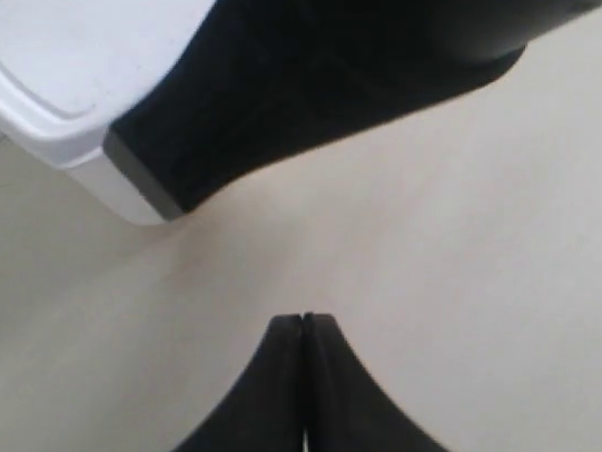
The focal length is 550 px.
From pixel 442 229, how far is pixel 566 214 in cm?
4.0

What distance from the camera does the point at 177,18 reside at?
7.63 inches

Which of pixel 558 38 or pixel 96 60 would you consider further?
pixel 558 38

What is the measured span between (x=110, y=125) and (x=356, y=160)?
0.094 meters

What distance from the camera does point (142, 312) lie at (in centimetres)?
20.8

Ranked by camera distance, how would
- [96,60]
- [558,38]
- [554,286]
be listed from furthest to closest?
1. [558,38]
2. [96,60]
3. [554,286]

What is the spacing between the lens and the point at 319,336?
10.3cm

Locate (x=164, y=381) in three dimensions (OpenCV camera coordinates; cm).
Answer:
(-4.7, 5.3, 19.0)

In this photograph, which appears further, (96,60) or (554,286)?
(96,60)

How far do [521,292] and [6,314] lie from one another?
0.645ft

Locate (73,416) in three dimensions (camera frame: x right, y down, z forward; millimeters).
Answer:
(-78, 66, 193)

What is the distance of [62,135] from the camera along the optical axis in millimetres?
179

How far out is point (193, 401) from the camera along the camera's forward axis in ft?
0.602

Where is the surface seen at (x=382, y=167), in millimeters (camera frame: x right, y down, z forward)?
(32, -23, 213)

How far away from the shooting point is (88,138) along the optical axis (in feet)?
0.590

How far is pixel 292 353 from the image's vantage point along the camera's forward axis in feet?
0.317

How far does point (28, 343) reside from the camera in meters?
0.215

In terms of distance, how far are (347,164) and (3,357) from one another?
0.503ft

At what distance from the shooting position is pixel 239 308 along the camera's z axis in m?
0.197

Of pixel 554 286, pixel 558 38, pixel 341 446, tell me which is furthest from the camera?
pixel 558 38

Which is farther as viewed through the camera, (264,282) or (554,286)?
(264,282)

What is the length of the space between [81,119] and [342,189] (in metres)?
0.096
